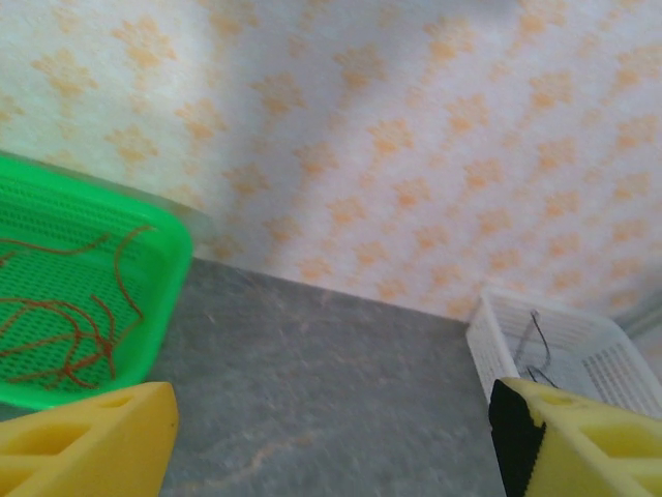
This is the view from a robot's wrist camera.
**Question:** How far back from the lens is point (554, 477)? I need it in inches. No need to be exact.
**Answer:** 3 in

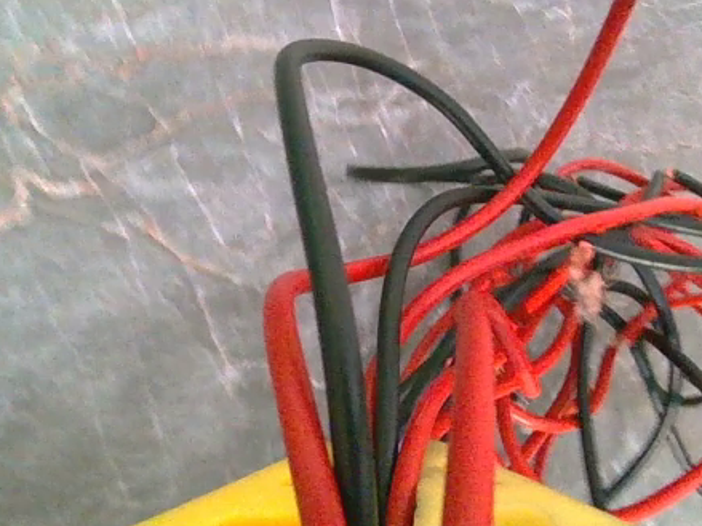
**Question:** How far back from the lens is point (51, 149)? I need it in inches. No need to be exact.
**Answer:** 5 in

